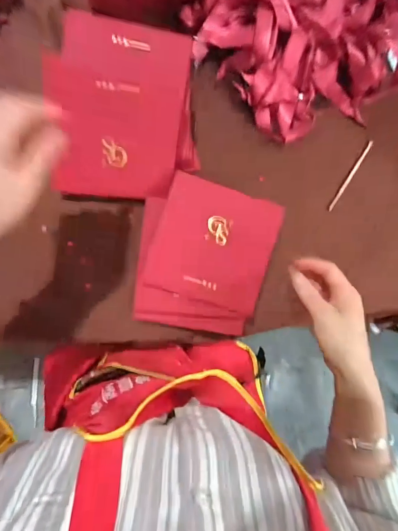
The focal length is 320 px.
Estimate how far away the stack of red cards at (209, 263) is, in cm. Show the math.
Edges: (221, 185), (176, 327)
Actual size: about 18.5 cm
Size in the image = sqrt((221 - 176)^2 + (327 - 185)^2) = 149 px
Distance from the camera = focal length * actual size / size in the image = 320 * 18.5 / 149 = 39.7 cm
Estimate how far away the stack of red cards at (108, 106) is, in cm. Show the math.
Edges: (117, 19), (117, 197)
Actual size: about 20.4 cm
Size in the image = 197 - 19 = 178 px
Distance from the camera = focal length * actual size / size in the image = 320 * 20.4 / 178 = 36.7 cm
